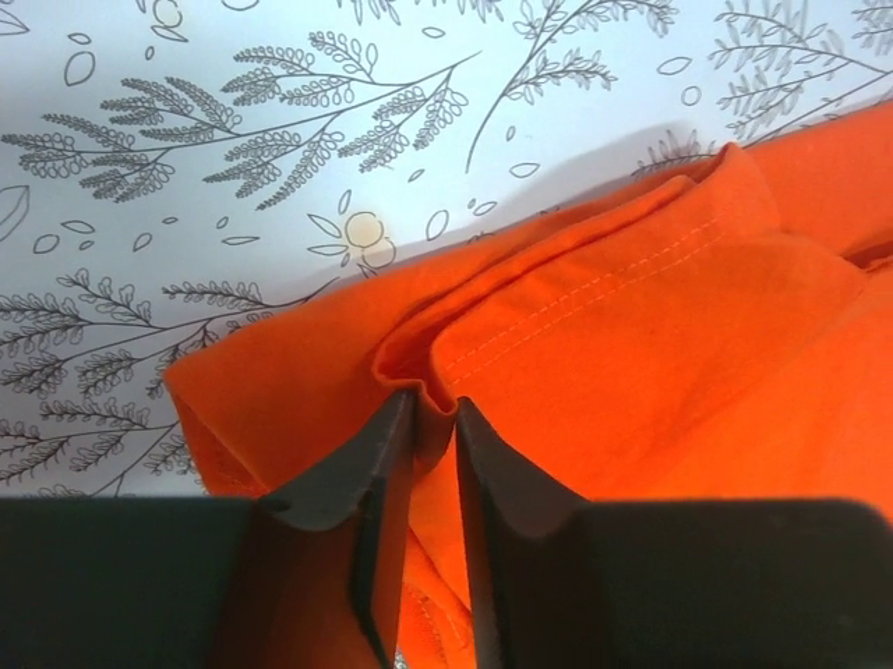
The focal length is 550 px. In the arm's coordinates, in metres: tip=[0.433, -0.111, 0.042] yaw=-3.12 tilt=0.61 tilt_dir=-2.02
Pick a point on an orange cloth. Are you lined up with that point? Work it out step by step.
Orange cloth: pixel (680, 335)
Spot straight below the gripper: (430, 405)
Gap right in the picture ~ 0.084 m
Gap up in the picture ~ 0.011 m
Picture right, in the arm's axes = (cos(yaw), sin(yaw)) = (cos(-3.12), sin(-3.12)) = (-1.000, -0.022)
Picture up, in the arm's axes = (-sin(yaw), cos(yaw)) = (0.022, -1.000)
Move = gap right * picture right + gap up * picture up = 0.084 * (-1.000, -0.022) + 0.011 * (0.022, -1.000) = (-0.084, -0.013) m
Target = tip + move = (0.433, -0.111) + (-0.084, -0.013) = (0.349, -0.124) m
Distance to move = sqrt((-0.084)**2 + (-0.013)**2) = 0.085 m
Lined up (within 0.02 m)? 0.085 >= 0.02, so no
